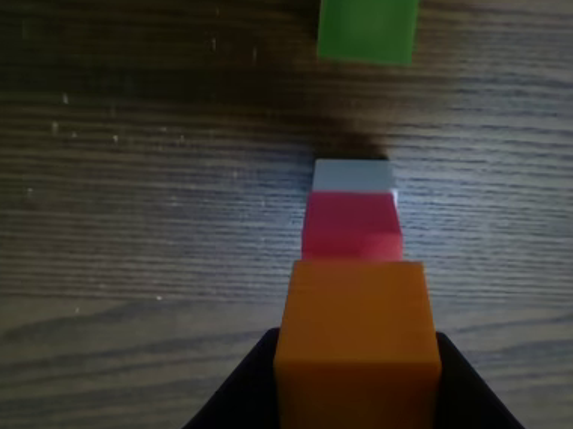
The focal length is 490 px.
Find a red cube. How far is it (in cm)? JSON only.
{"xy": [353, 229], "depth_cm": 12.6}
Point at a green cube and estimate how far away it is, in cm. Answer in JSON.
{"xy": [368, 8], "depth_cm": 12.6}
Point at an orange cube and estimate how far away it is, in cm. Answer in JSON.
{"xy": [356, 339], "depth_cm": 7.9}
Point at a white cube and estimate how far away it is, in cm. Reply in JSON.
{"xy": [356, 179], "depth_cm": 15.5}
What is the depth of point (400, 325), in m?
0.082
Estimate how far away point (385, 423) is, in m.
0.078
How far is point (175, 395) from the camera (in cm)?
20.5
